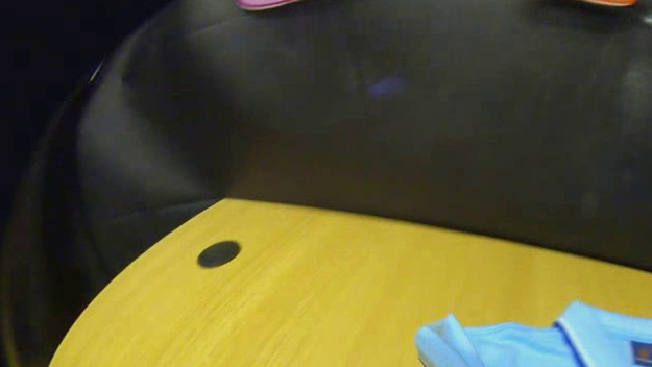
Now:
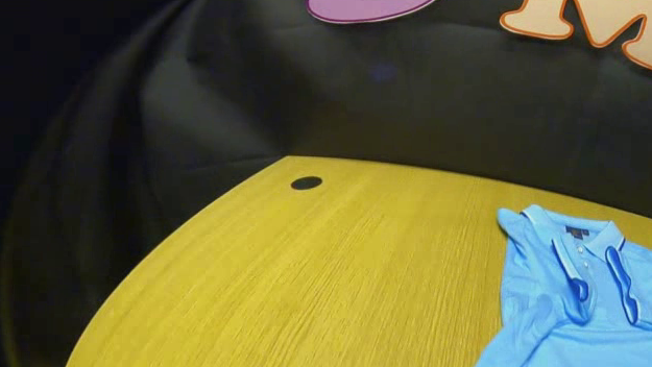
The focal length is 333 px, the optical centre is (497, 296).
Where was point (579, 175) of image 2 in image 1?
[644, 234]
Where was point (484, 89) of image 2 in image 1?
[490, 86]
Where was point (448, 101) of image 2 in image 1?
[428, 110]
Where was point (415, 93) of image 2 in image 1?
[375, 98]
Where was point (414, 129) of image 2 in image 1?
[378, 159]
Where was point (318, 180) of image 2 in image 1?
[235, 250]
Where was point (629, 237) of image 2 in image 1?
out of view
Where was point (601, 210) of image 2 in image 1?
out of view
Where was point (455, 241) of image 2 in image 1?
out of view
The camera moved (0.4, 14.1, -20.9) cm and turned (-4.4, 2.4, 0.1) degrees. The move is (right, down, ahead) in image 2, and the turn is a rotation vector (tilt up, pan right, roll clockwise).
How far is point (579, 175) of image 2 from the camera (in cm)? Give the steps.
Same point in image 1: (644, 234)
Lens distortion: too large to triangulate
Estimated depth ≈ 55.6 cm
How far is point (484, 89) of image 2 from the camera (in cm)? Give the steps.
Same point in image 1: (490, 86)
Lens distortion: too large to triangulate
Estimated depth ≈ 43.9 cm
